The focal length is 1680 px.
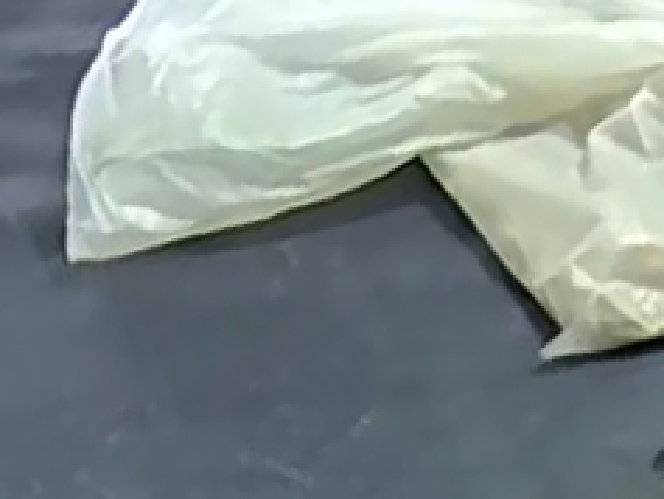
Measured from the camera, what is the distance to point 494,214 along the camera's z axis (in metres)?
0.537

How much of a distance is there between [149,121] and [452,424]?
0.146m

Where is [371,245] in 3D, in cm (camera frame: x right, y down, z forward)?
(1.3, -0.1, 54.0)

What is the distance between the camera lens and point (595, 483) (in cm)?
43.9

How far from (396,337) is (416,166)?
94 mm

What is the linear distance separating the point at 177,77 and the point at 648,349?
17.2cm

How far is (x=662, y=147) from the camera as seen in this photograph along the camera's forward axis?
0.548 m

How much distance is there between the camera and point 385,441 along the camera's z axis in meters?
0.454

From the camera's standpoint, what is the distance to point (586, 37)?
22.14 inches

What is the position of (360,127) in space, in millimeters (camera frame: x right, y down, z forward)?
(9, -39, 546)

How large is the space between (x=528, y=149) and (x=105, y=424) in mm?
181

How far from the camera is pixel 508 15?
0.580m

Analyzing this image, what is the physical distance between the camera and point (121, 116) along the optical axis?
537mm

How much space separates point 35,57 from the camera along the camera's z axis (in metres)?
0.641

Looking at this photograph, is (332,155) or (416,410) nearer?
(416,410)

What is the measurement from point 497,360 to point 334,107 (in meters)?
0.112

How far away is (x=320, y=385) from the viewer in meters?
0.477

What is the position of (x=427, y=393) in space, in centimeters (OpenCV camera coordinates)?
(2.7, 4.1, 47.3)

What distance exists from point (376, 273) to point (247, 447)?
96mm
